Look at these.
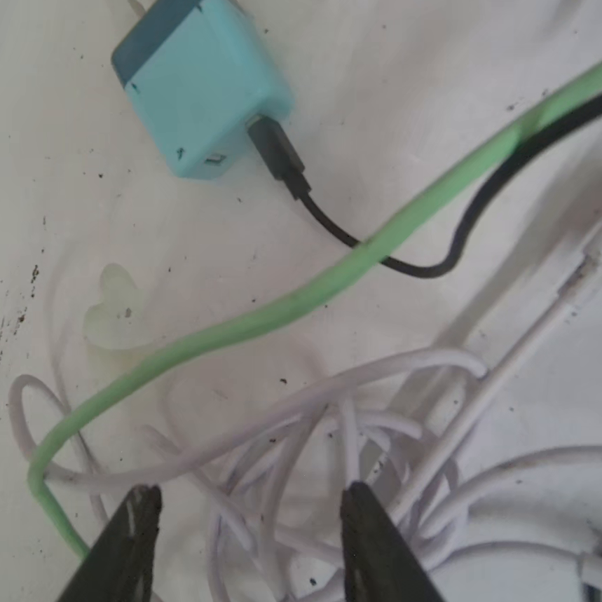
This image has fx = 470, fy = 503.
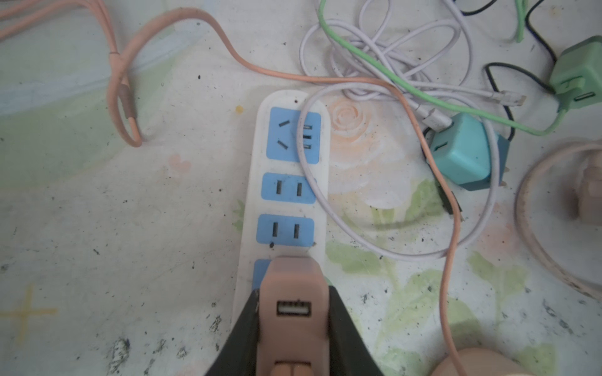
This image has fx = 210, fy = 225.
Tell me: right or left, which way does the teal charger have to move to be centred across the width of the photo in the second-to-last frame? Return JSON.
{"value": "right"}

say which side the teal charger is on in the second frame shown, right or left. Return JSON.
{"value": "right"}

